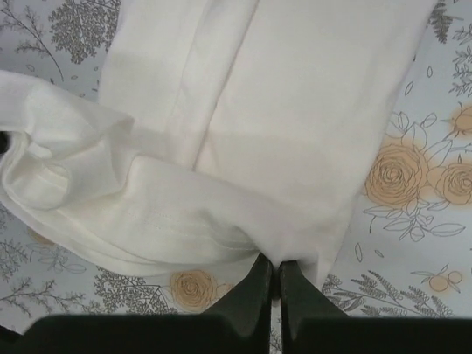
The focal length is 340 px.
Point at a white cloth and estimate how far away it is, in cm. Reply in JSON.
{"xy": [228, 142], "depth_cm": 24.4}
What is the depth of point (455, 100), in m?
0.211
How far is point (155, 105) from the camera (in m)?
0.257
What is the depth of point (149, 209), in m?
0.154
